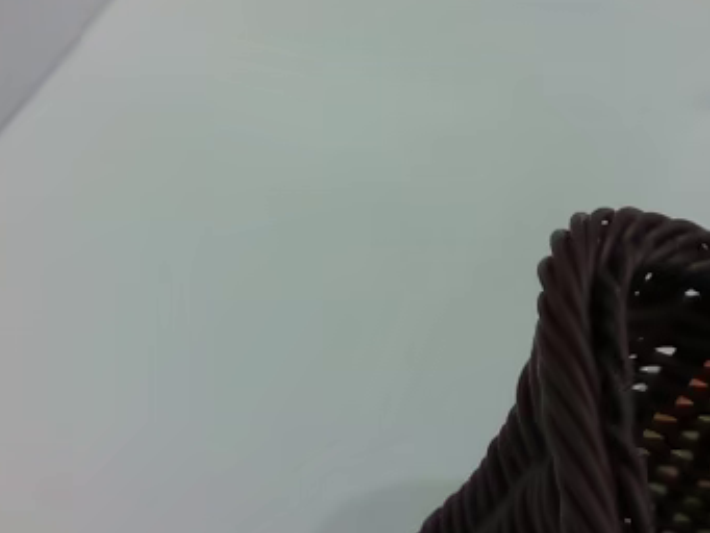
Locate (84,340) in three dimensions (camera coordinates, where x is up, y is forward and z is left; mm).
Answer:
(-28, 479, 102)

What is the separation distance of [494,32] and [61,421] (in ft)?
0.918

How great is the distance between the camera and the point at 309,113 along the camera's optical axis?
1.855ft

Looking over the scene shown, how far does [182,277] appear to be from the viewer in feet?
1.639

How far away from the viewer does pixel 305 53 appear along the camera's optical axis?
59.7 cm

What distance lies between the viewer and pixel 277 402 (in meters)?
0.456

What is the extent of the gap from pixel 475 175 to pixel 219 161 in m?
0.110

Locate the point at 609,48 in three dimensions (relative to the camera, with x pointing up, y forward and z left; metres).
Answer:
(0.100, 0.588, -0.117)

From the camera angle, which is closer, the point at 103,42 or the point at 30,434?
the point at 30,434

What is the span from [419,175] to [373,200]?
2.4 cm

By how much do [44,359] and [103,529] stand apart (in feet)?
0.266

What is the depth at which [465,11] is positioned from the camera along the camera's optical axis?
0.613 metres

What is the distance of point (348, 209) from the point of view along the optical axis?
52.2 centimetres

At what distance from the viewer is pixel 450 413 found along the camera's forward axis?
0.451m

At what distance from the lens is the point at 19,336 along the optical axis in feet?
1.582

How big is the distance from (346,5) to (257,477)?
27.5 centimetres

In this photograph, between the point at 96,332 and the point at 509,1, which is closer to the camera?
the point at 96,332

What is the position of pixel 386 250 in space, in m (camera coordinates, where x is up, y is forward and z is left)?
(0.006, 0.506, -0.012)

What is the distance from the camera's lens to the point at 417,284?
493mm

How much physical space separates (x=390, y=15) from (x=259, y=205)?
0.463 feet

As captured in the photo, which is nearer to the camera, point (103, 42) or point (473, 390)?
point (473, 390)
